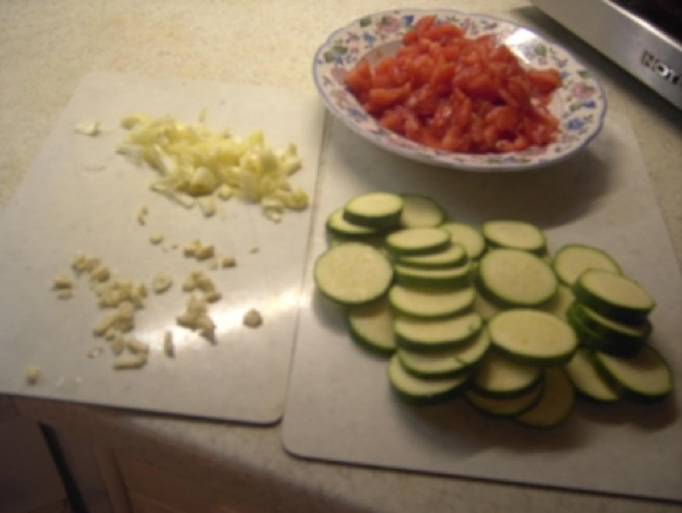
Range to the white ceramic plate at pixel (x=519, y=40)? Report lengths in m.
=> 0.733 m.
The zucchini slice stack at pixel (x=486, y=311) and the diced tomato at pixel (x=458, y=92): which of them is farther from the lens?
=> The diced tomato.
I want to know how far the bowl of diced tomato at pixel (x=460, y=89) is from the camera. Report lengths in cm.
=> 65.9 cm.
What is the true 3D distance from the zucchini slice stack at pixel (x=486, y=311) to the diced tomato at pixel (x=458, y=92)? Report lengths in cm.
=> 17.7 cm.
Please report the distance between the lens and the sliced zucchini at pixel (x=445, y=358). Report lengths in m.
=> 0.515 m.
